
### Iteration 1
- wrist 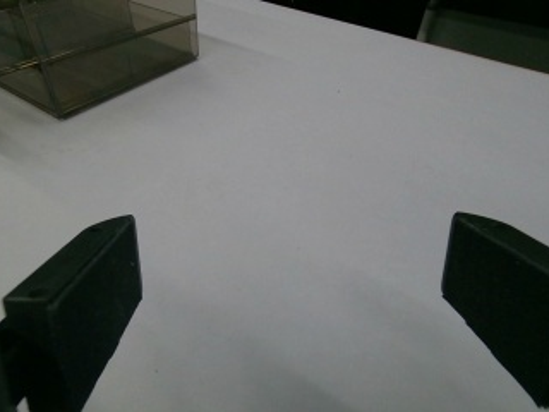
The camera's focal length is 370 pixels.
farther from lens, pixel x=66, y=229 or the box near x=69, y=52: The box near x=69, y=52.

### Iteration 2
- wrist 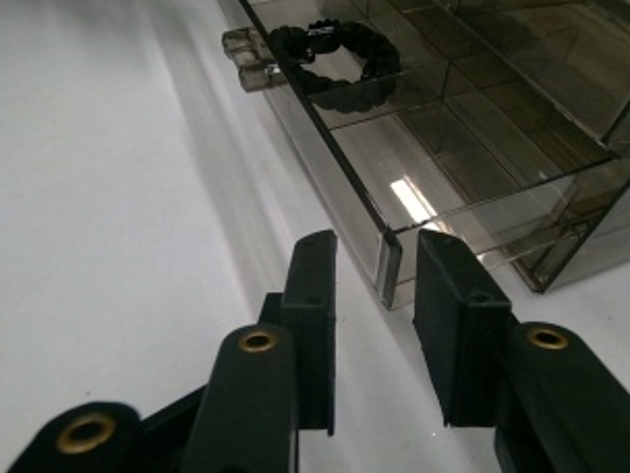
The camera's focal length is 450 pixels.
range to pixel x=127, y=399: 14.0 centimeters.
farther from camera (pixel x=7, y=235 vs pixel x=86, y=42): Pixel x=86, y=42.
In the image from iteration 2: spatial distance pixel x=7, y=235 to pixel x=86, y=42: 13.8 centimeters.
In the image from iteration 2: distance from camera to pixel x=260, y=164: 20.6 centimeters.
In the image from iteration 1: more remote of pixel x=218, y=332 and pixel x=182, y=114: Pixel x=182, y=114.
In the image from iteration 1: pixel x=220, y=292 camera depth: 15.0 centimeters.
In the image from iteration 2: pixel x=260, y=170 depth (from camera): 20.4 centimeters.
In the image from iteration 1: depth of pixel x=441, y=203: 20.1 centimeters.
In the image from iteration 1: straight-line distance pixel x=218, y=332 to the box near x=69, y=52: 19.1 centimeters.
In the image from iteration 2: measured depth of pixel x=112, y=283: 16.5 centimeters.
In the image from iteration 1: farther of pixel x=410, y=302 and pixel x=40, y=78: Pixel x=40, y=78.
